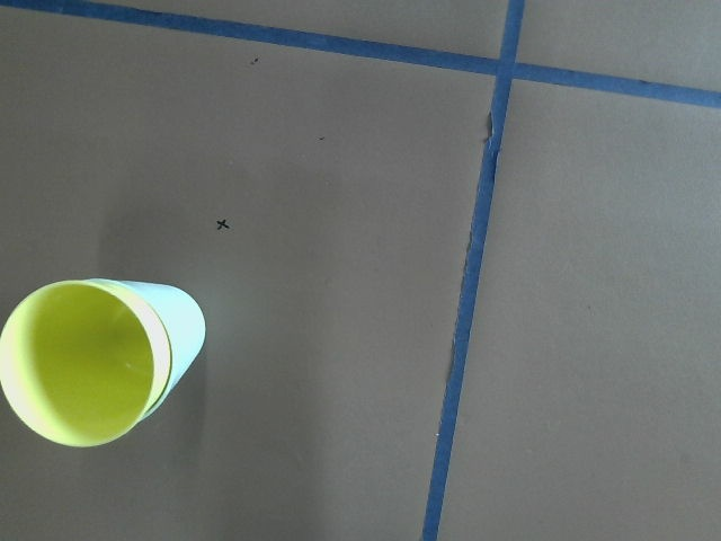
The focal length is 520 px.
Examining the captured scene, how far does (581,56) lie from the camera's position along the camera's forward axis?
1.079 ft

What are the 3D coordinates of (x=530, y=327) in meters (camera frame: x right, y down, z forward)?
(0.109, 0.038, 0.339)

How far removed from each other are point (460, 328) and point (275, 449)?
146mm

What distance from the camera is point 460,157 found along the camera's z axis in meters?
0.333

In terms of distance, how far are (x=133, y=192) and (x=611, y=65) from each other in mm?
315

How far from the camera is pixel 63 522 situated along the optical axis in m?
0.349

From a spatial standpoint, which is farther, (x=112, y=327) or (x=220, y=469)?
(x=220, y=469)

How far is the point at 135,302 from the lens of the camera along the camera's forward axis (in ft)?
0.845

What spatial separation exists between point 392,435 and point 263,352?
102 mm

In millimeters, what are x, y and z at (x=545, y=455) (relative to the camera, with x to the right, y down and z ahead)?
(121, 124, 344)

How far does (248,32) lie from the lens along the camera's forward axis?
33.0 cm

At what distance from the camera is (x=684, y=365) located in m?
0.339

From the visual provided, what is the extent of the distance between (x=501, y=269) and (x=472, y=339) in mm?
49

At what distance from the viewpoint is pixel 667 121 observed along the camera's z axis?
33.1 centimetres

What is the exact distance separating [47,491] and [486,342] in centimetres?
30.9

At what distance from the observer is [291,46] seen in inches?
13.02

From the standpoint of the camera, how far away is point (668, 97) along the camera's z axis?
0.330m

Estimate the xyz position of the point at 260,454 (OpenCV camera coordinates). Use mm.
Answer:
(-67, 124, 346)

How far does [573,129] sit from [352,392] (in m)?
0.222
